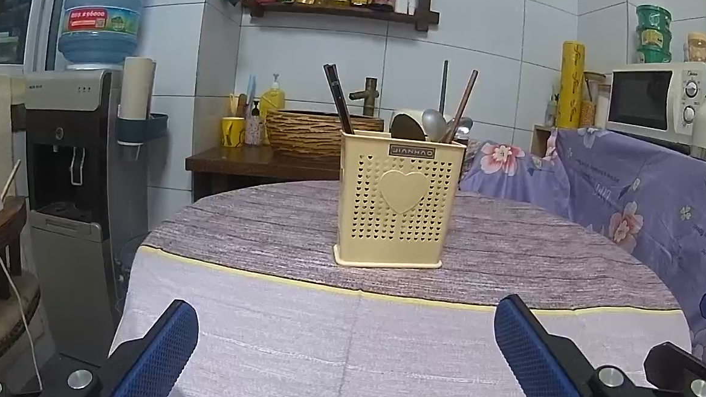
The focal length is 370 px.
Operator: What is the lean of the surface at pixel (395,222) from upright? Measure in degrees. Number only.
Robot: 2
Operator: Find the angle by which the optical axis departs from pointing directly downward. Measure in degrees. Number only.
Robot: 75
